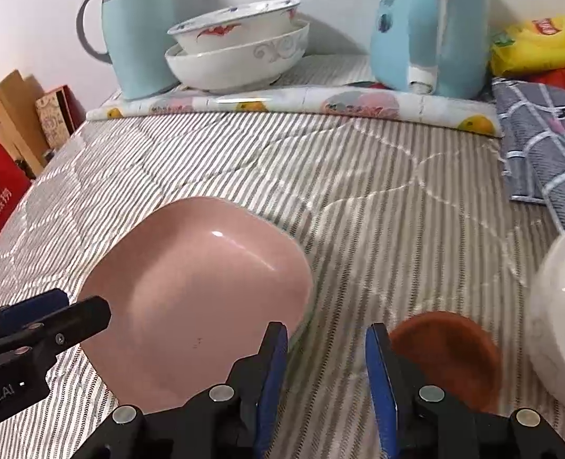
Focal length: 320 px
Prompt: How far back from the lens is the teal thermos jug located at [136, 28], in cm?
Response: 38.1 centimeters

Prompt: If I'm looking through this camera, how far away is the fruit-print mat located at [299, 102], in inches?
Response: 13.1 inches

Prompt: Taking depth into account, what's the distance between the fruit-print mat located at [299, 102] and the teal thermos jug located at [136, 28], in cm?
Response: 29.5 centimeters

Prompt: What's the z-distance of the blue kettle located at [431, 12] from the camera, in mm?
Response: 205 millimeters

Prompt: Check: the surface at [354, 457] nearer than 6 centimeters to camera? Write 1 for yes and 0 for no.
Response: 0

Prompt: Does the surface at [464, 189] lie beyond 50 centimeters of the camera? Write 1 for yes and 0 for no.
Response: 0

